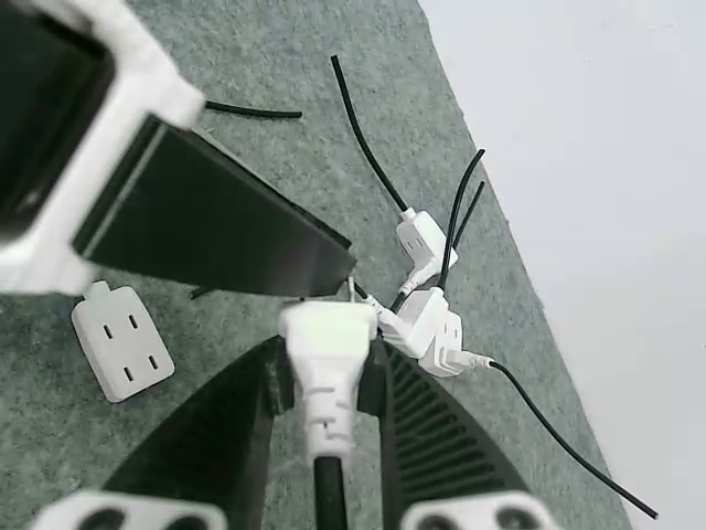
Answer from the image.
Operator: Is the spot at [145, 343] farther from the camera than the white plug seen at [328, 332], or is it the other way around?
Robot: The spot at [145, 343], I'd say.
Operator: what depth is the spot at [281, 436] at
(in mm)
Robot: Estimated at 301 mm.
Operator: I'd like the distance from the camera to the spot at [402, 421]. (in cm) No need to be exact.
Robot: 10 cm, roughly.
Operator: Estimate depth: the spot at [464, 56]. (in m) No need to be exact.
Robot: About 0.58 m.
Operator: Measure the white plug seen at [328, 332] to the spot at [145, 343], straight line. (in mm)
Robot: Estimated: 166 mm.
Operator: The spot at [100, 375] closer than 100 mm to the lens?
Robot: No
